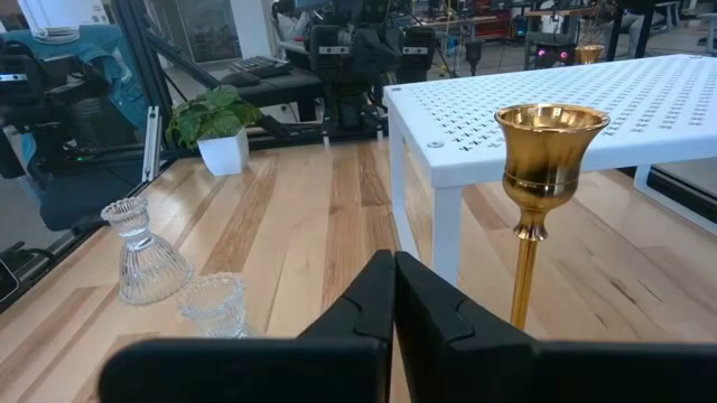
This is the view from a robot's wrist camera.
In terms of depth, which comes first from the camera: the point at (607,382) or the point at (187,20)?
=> The point at (607,382).
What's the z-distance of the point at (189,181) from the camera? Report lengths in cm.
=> Approx. 62.5 cm.
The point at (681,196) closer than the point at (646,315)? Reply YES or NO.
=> NO.
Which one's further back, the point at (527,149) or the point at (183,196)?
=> The point at (183,196).
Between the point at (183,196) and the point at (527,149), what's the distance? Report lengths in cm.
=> Approx. 56.3 cm.
